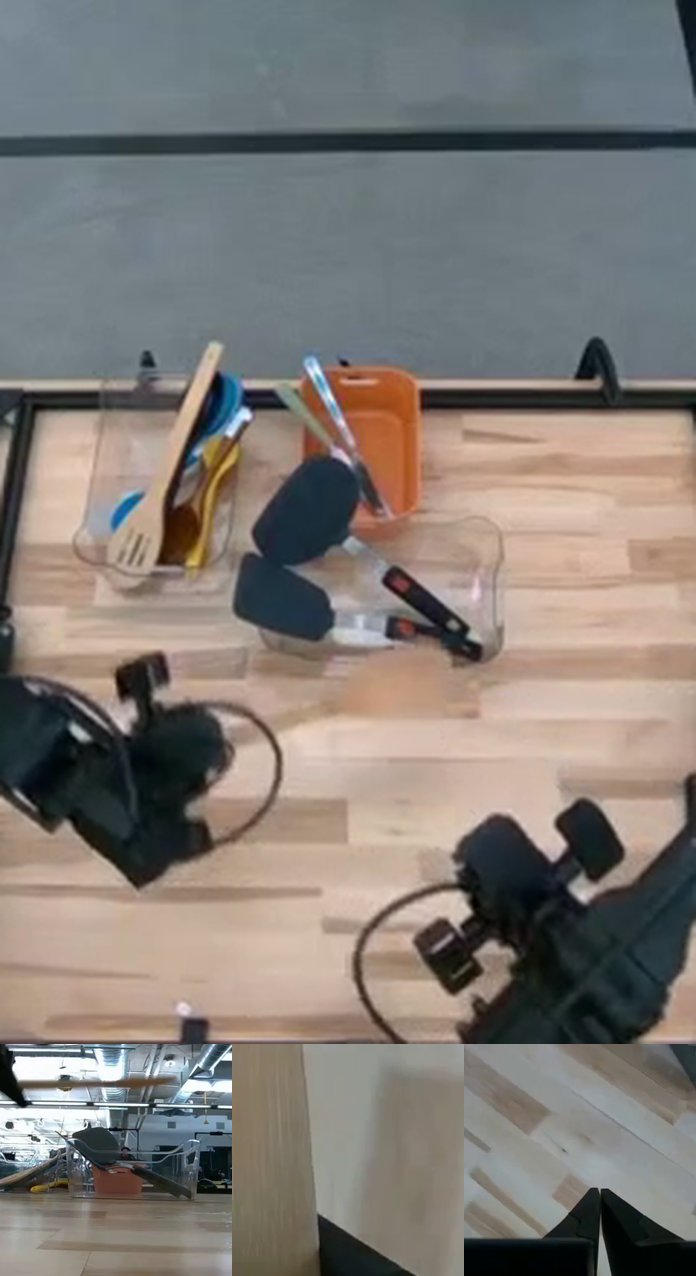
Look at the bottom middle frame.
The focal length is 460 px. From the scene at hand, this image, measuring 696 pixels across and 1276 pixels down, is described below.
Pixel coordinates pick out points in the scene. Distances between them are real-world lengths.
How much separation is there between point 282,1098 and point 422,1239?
161 mm

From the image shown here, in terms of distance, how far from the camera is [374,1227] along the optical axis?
0.234 metres

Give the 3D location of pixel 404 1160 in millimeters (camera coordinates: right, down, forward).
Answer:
(26, 0, 244)

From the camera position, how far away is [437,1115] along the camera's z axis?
0.252 metres

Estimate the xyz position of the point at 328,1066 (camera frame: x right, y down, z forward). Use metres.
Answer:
(-0.011, -0.052, 0.257)

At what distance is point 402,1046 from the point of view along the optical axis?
0.860 feet

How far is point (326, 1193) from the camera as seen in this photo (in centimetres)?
23.6

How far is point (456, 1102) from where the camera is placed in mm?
255

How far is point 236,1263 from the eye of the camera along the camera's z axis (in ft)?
0.246

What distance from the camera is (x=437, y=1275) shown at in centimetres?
23.0

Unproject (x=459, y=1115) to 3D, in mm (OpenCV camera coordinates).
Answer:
(53, -23, 253)

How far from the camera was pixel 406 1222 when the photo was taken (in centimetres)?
23.5

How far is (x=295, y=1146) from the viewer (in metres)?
0.085
